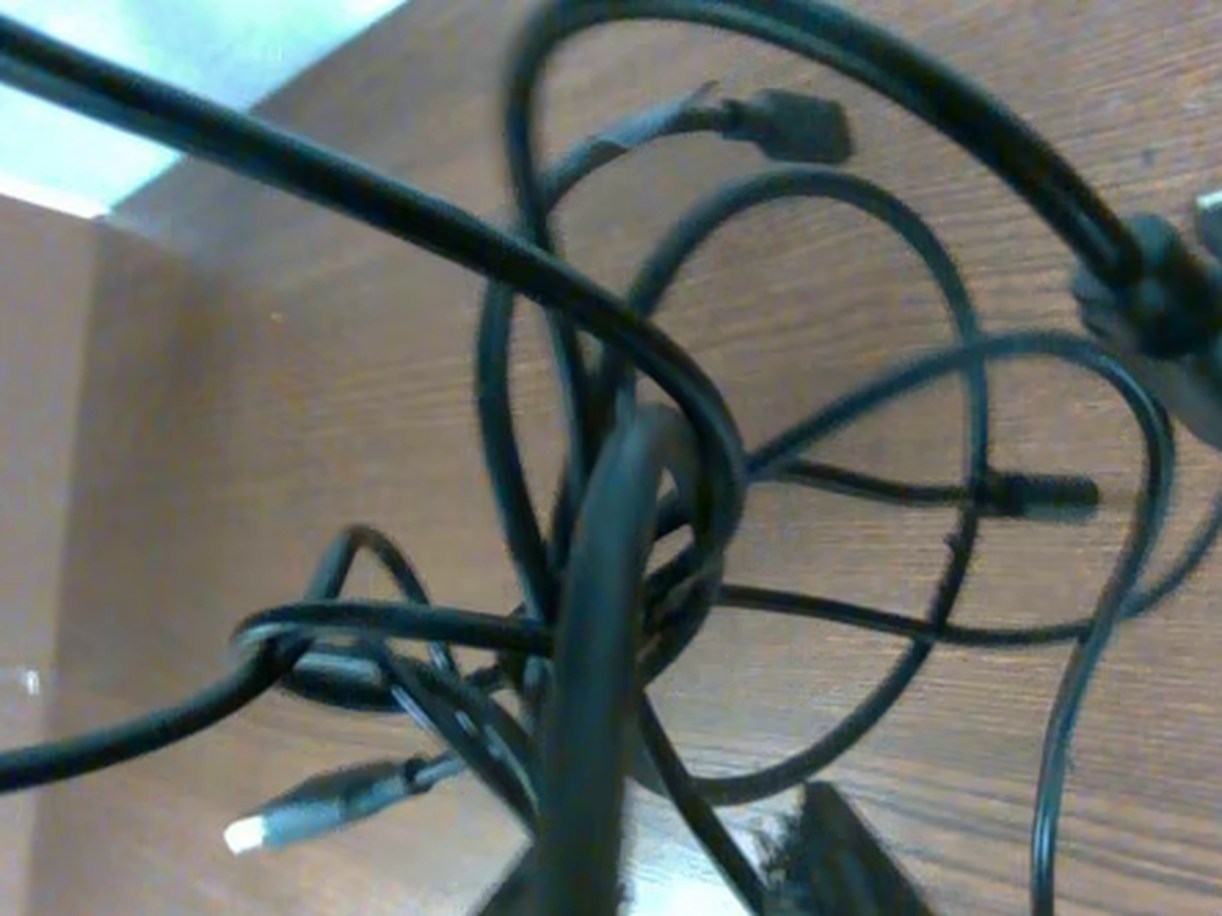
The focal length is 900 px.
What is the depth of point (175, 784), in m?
0.59
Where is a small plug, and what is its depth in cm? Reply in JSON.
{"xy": [793, 122], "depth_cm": 32.4}
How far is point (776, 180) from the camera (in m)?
0.33
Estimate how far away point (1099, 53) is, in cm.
25.8
